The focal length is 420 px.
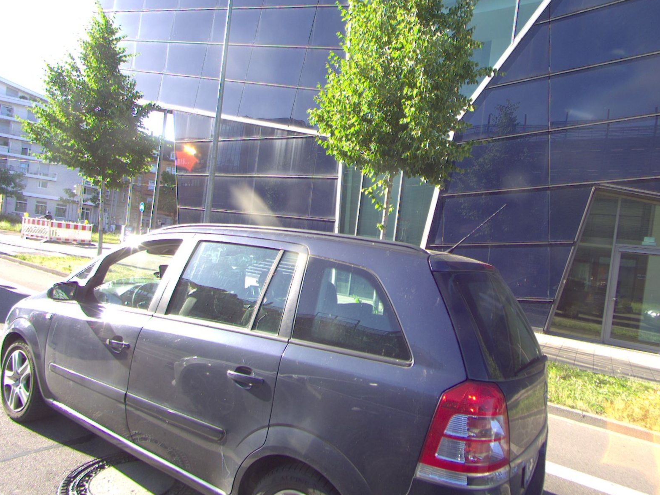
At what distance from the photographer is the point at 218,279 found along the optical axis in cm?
267

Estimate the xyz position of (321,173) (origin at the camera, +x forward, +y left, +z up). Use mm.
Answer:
(14000, 274, 2374)

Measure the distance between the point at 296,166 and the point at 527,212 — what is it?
25.5ft

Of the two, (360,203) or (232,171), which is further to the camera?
(232,171)

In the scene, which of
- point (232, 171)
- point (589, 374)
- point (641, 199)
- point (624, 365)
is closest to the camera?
point (589, 374)

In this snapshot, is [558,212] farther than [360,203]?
No

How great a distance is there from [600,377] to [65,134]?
45.5 feet

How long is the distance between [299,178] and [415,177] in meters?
7.73

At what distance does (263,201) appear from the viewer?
50.4ft

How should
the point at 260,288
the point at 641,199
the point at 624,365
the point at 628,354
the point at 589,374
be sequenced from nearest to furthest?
the point at 260,288
the point at 589,374
the point at 624,365
the point at 628,354
the point at 641,199

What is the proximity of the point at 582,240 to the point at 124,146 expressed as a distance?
12.7 metres

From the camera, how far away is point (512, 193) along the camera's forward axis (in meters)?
10.6

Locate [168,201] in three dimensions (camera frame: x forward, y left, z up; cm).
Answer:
(7533, 2844, 777)

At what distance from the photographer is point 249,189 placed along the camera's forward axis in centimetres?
1581

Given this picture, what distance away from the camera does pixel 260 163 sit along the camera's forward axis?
1563 centimetres

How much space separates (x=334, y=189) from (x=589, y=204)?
23.9 feet

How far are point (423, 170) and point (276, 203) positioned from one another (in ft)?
28.4

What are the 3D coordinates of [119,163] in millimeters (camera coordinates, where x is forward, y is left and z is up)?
(13065, 6404, 2449)

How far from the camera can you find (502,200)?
10680 millimetres

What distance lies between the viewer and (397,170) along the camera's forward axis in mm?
7271

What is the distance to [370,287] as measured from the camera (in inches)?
70.5

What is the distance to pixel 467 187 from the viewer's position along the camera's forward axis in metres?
11.2

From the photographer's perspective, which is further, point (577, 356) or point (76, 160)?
point (76, 160)
